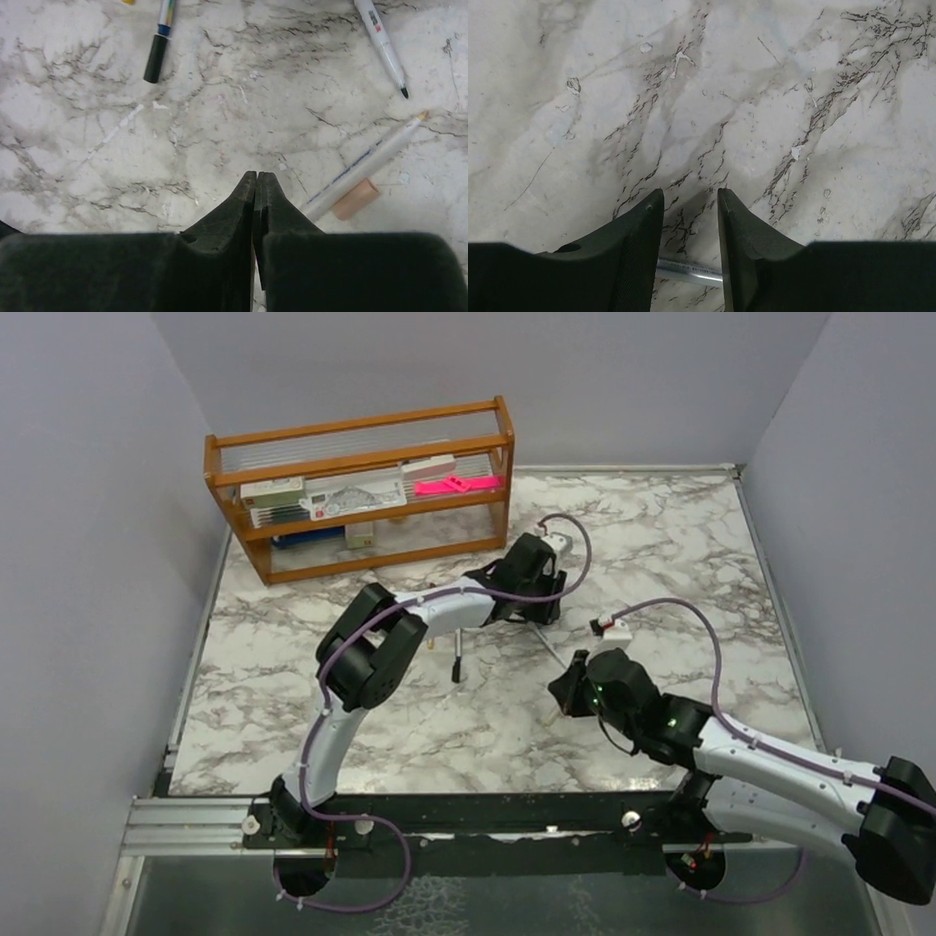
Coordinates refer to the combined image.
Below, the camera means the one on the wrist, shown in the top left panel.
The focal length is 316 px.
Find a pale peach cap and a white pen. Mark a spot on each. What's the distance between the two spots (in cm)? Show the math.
Pale peach cap: at (355, 200), depth ≈ 20.6 cm
White pen: at (371, 159), depth ≈ 20.5 cm
Gap in the image plane ≈ 2.9 cm
Depth gap = 20.6 - 20.5 = 0.1 cm
Total distance = sqrt(gap in the image plane^2 + depth gap^2) = sqrt(2.9^2 + 0.1^2) = 2.9 cm
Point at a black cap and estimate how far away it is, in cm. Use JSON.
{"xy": [155, 59], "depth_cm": 27.4}
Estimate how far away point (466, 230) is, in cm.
18.3
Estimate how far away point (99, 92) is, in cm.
31.4
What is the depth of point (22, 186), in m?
0.36
